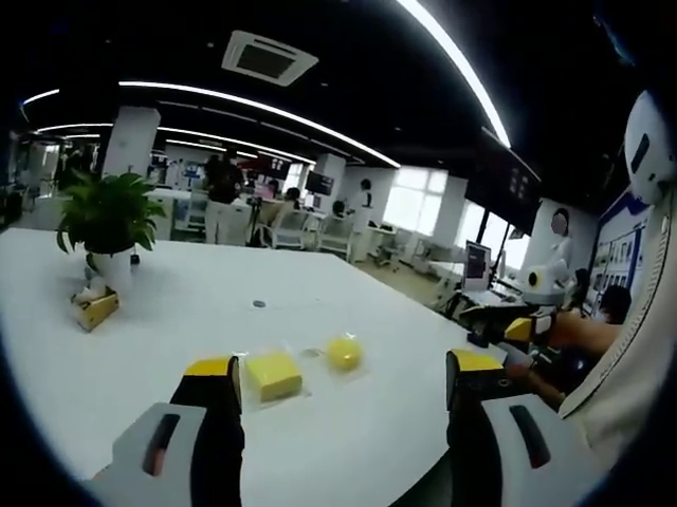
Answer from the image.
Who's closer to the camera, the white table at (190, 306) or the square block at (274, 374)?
The square block is the nearer one.

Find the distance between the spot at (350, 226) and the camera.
Maybe 135.6 in.

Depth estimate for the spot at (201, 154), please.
About 196.1 in from the camera.

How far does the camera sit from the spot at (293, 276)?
It's about 36.0 in away.

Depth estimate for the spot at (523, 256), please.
About 135.8 in from the camera.

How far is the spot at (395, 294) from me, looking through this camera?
Looks like 40.6 in.

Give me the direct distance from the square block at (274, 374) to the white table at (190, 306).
approx 12.9 in

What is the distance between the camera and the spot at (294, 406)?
12.3 in.

